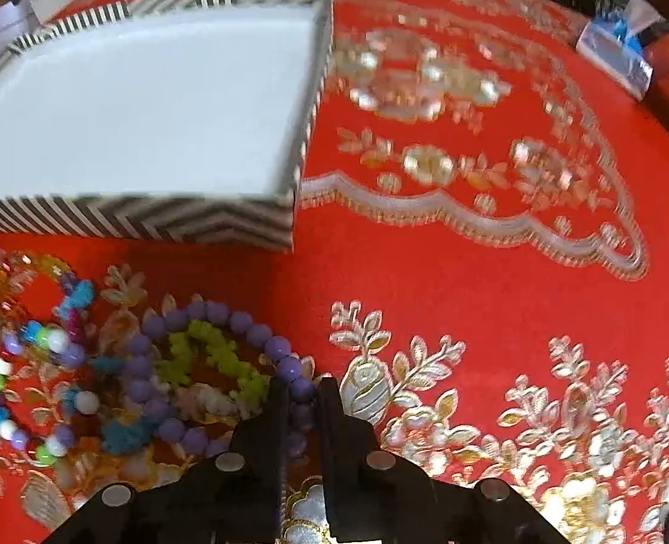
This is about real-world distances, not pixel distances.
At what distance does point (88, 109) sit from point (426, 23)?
29.5 cm

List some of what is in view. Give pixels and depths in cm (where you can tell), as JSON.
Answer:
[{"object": "purple bead bracelet", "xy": [230, 320]}, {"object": "striped box", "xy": [148, 222], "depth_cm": 13.7}, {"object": "blue packet", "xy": [614, 45]}, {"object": "multicoloured bead bracelet", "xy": [51, 350]}, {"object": "yellow-green bracelet", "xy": [213, 356]}]

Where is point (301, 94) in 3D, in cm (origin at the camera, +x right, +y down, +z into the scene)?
(-1.8, -10.7, 20.4)

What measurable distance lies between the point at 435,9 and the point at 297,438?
1.307ft

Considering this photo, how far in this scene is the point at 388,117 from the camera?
0.20m

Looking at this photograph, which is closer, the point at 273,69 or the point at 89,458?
the point at 89,458

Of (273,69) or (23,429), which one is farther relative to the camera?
(273,69)

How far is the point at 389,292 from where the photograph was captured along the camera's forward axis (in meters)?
0.15

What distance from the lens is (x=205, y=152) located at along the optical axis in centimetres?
17.9

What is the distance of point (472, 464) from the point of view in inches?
4.85

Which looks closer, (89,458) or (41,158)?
(89,458)

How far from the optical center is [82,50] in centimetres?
23.7

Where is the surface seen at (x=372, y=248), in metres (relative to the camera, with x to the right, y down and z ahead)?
(0.017, -0.010, 0.162)

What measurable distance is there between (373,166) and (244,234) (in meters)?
0.08

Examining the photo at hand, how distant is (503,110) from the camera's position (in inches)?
8.79

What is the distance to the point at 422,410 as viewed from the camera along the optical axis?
0.433 feet

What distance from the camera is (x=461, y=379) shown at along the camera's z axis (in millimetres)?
139

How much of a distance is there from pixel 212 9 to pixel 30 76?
0.627 ft
